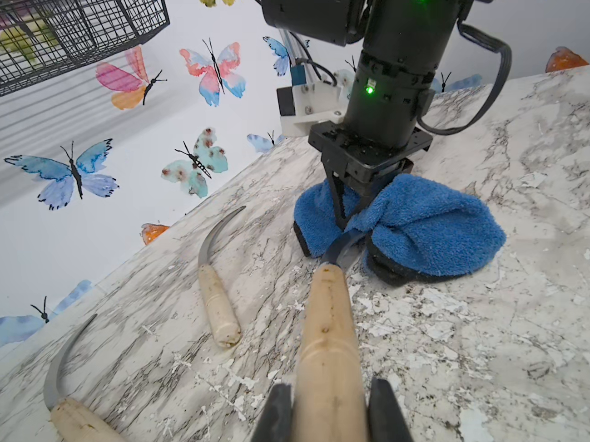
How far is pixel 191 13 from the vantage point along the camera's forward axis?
644 mm

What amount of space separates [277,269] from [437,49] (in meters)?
0.239

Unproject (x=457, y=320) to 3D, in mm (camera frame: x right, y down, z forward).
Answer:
(113, 64, 203)

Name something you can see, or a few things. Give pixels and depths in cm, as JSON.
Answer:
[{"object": "blue rag", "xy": [430, 228], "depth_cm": 23.1}]

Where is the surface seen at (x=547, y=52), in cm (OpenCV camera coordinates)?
(42.8, -26.7, 48.5)

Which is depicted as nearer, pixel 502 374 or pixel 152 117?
pixel 502 374

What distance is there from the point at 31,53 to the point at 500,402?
663mm

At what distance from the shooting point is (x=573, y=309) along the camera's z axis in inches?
6.87

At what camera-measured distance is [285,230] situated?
15.57 inches

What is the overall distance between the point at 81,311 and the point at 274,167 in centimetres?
37.2

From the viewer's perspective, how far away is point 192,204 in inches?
26.21

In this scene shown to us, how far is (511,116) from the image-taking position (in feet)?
1.246

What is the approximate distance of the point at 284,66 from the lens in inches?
31.60

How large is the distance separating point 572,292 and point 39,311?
26.64 inches

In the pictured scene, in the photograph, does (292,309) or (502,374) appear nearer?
(502,374)

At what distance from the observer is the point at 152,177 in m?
0.619

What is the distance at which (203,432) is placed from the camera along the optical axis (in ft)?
0.733

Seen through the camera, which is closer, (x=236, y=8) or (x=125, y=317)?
(x=125, y=317)
